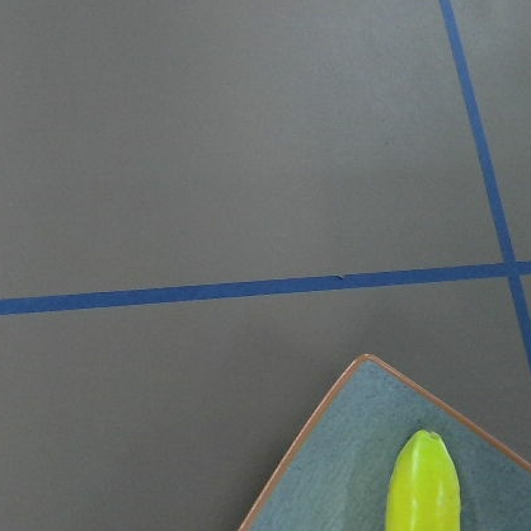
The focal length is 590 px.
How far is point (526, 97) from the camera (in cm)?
48.7
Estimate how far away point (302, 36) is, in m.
0.47
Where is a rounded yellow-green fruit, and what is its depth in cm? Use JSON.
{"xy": [423, 488], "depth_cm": 31.3}
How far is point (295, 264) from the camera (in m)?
0.41
